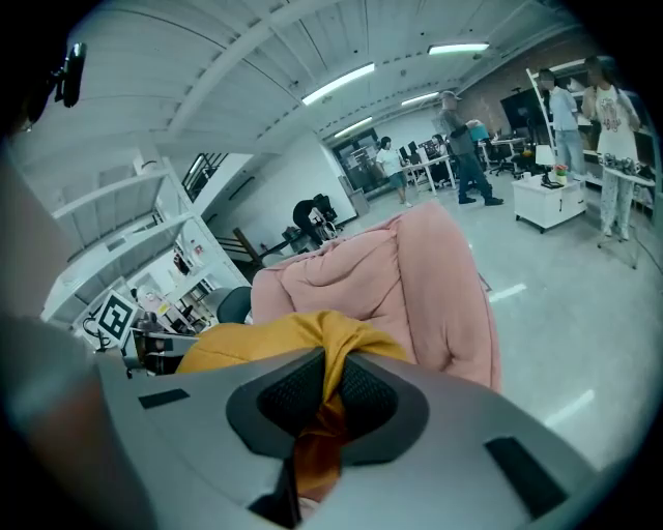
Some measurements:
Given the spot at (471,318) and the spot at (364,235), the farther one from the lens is the spot at (364,235).
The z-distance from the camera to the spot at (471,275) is 217 millimeters.
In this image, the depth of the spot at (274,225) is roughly 4584 millimeters.
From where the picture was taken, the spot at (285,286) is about 504 millimeters away.
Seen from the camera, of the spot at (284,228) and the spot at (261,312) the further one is the spot at (284,228).
